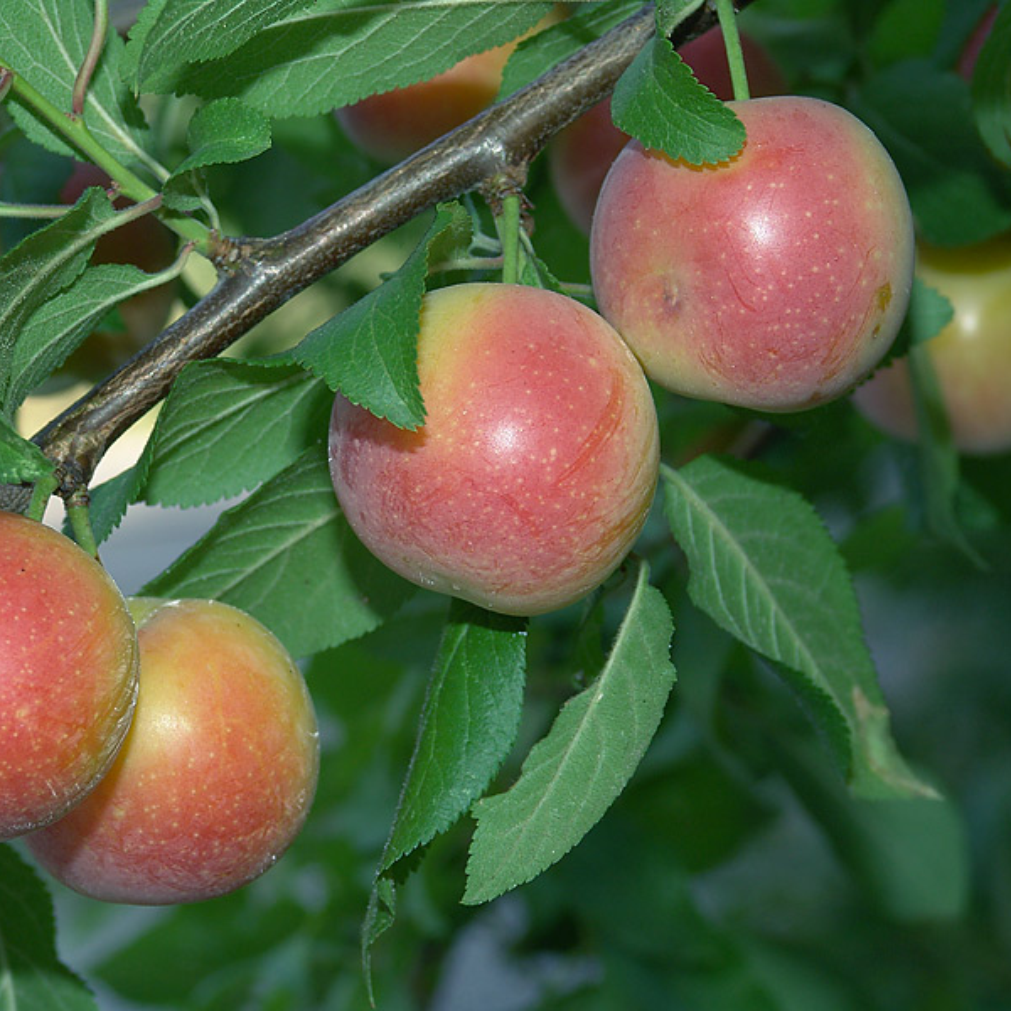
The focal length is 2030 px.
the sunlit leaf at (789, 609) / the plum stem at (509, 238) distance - 6.3 centimetres
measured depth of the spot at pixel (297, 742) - 23.3 centimetres
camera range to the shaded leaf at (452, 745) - 22.5 centimetres
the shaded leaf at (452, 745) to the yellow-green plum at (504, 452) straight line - 3.6 centimetres
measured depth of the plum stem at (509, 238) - 23.1 centimetres
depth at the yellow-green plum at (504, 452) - 20.9 centimetres
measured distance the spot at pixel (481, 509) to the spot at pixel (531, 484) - 0.6 centimetres
